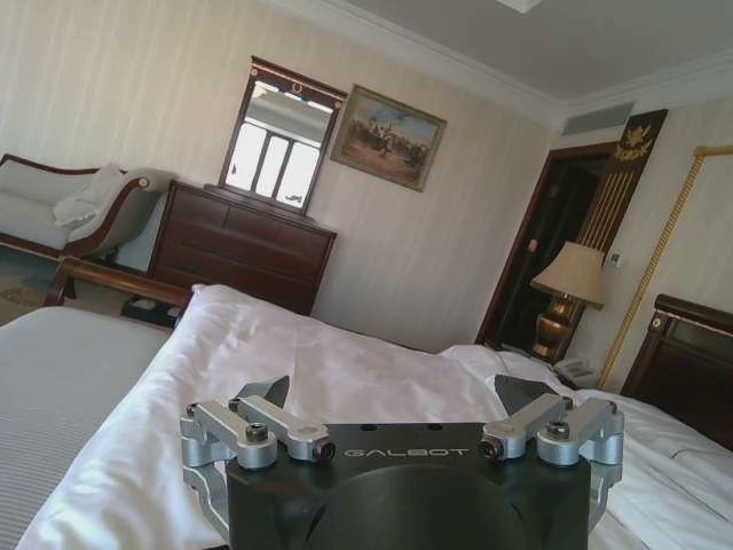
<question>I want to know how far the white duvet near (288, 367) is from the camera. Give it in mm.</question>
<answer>Approximately 1195 mm.</answer>
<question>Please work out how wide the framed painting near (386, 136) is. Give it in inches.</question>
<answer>Maybe 32 in.</answer>
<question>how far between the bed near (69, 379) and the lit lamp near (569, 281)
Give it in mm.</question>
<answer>~2416 mm</answer>
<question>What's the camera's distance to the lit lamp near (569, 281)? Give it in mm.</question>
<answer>Approximately 2588 mm.</answer>
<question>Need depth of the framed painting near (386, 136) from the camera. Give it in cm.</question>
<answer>I'd estimate 361 cm.</answer>
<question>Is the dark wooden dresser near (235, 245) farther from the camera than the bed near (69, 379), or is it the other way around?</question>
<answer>The dark wooden dresser is the farther one.</answer>
